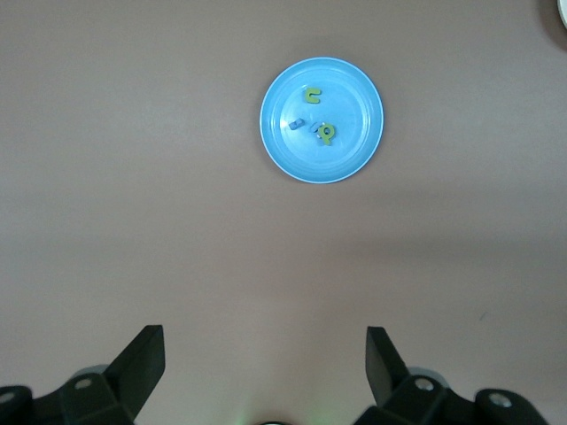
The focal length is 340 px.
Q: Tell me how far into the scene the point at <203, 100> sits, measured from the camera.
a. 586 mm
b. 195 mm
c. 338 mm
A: a
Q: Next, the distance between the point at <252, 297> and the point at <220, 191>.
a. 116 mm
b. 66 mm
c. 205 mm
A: c
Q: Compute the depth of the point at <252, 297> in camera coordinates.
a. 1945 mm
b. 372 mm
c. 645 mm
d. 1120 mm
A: c
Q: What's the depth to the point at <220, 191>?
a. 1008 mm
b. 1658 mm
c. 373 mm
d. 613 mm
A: d
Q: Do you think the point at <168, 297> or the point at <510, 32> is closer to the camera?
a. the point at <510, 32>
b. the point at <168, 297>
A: a
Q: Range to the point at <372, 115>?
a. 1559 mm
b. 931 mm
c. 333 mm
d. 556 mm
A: d
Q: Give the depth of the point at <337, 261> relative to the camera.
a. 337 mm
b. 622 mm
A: b
